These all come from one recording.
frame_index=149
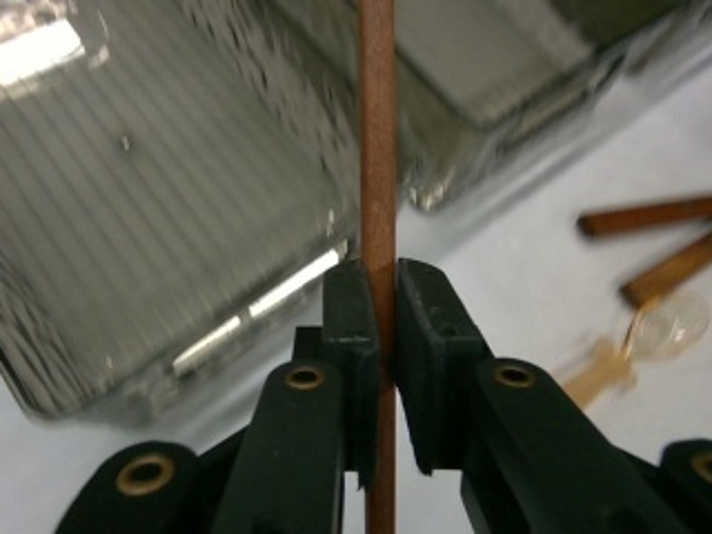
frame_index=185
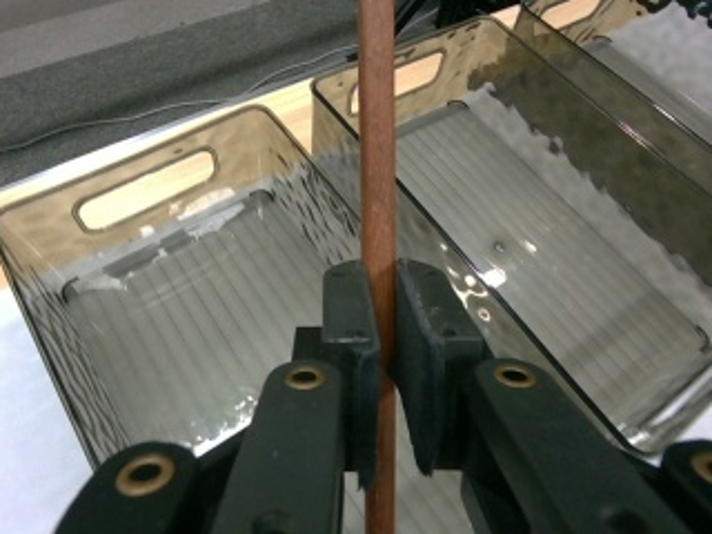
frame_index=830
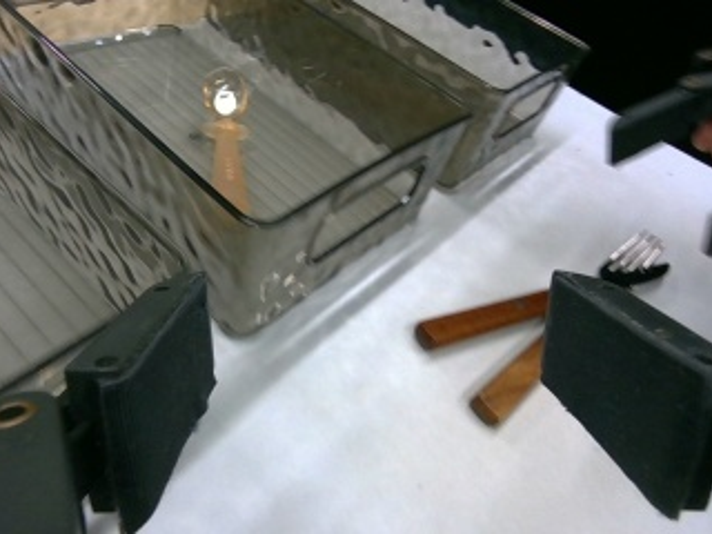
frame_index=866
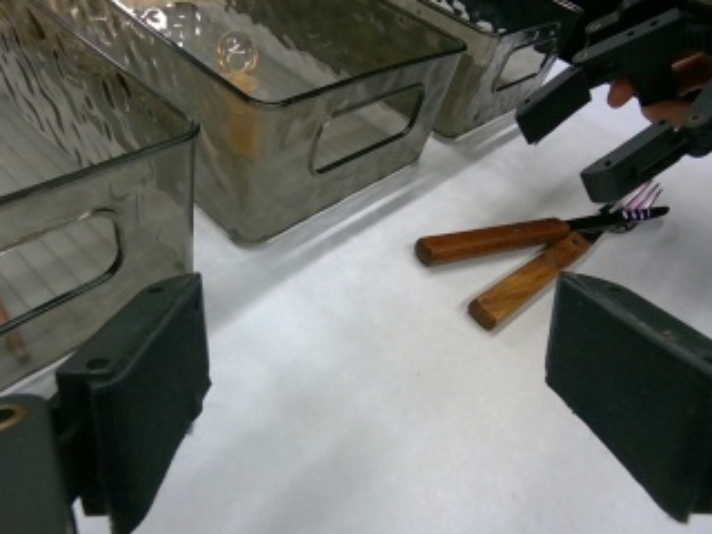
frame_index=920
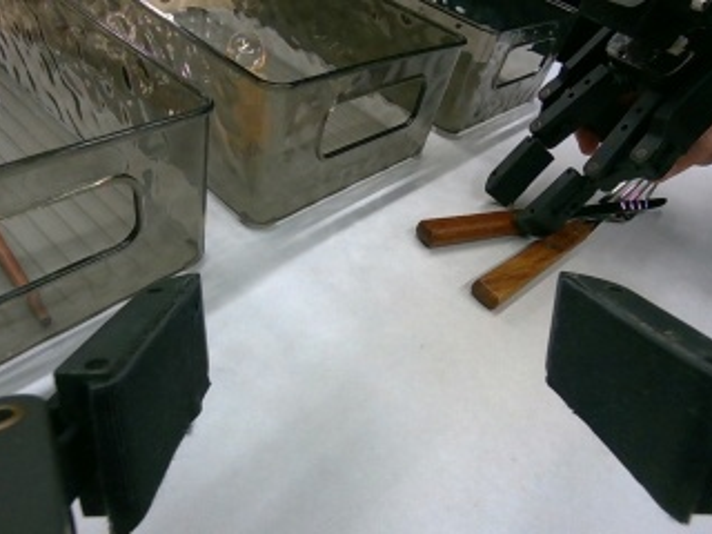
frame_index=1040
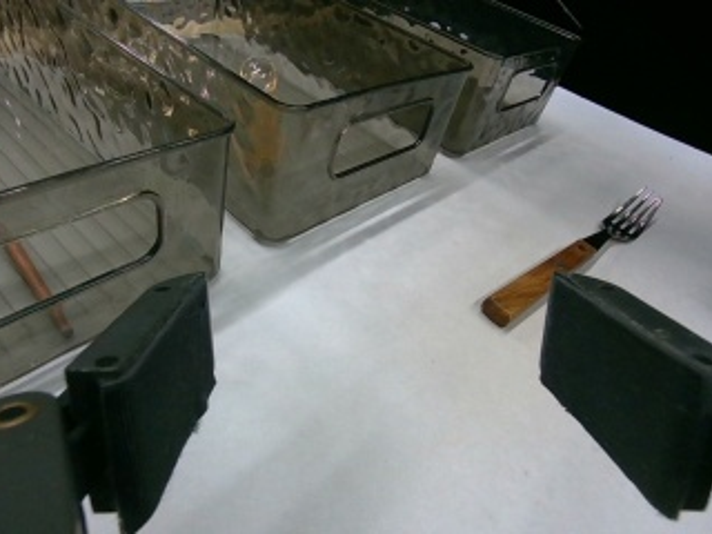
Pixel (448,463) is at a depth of 181 mm.
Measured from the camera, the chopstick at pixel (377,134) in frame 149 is 93 mm away.
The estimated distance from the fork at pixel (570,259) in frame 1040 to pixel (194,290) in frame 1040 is 244 mm.
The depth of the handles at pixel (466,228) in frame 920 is 263 mm.
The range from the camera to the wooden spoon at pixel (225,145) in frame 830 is 286 mm.
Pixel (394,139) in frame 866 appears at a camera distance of 273 mm.
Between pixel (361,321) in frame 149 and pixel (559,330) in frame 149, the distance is 199 mm.
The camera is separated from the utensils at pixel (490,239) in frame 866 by 262 mm.
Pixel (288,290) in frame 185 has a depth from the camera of 304 mm.
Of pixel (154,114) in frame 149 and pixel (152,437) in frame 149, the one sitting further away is pixel (154,114) in frame 149.
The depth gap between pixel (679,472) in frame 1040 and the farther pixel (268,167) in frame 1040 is 148 mm.
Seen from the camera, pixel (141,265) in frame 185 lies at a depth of 302 mm.
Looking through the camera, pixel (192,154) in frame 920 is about 172 mm away.
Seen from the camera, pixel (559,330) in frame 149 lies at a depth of 249 mm.
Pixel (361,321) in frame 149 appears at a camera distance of 81 mm.
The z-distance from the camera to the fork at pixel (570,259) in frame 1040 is 280 mm.
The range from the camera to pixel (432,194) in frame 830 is 329 mm.
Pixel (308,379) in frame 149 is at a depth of 71 mm.
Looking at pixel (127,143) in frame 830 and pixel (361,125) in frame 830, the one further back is pixel (361,125) in frame 830.
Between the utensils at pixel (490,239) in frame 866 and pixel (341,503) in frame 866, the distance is 158 mm.
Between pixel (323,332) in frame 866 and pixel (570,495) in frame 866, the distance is 114 mm.
